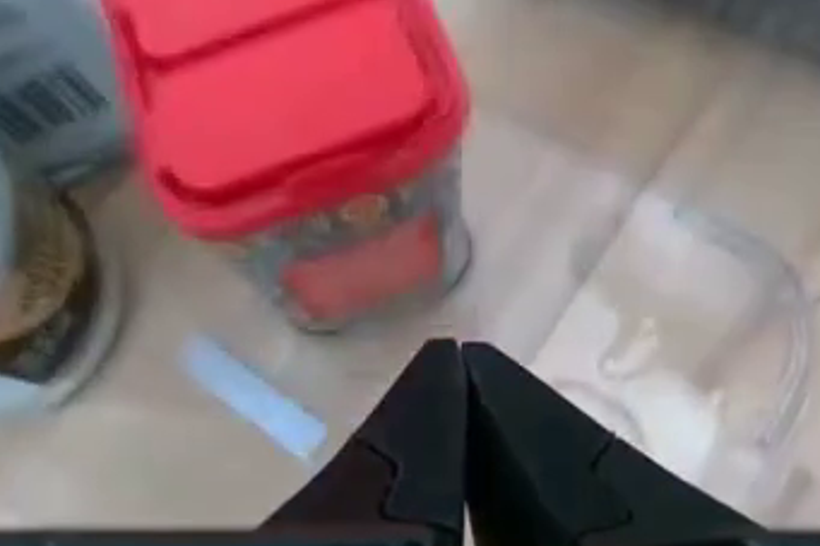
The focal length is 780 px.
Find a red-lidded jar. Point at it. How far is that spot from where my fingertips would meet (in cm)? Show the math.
Where the fingertips would meet: pixel (463, 383), depth ≈ 11.0 cm
Red-lidded jar: pixel (284, 58), depth ≈ 10.9 cm
Forward = object depth − fingertip depth = 10.9 − 11.0 = -0.1 cm
Right of the fingertips ≈ -2.5 cm
Down from the fingertips ≈ -4.6 cm
Distance = √(forward² + right² + down²) = √((-0.1)² + (-2.5)² + (-4.6)²) = 5.2 cm
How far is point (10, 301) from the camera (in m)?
0.14
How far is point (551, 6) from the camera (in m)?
0.20
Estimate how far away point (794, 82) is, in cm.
19.1
